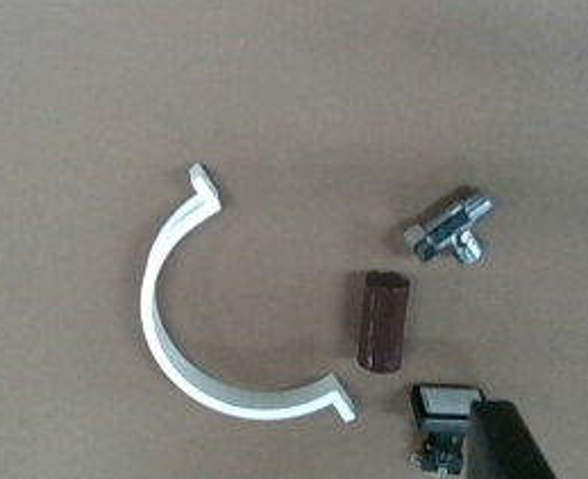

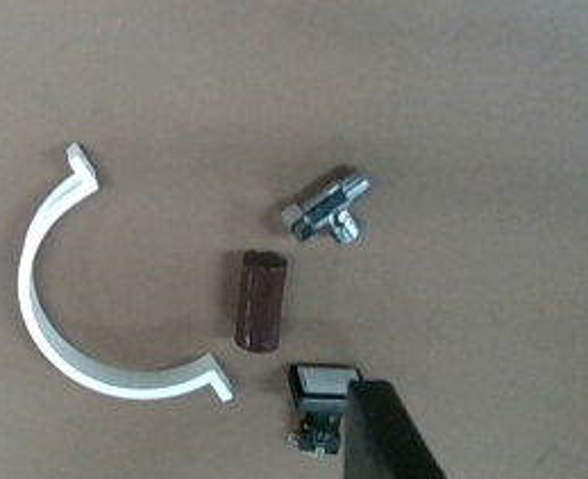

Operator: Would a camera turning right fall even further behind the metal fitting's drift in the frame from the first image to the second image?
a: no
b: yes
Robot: b: yes
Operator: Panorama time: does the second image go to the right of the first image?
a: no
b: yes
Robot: b: yes
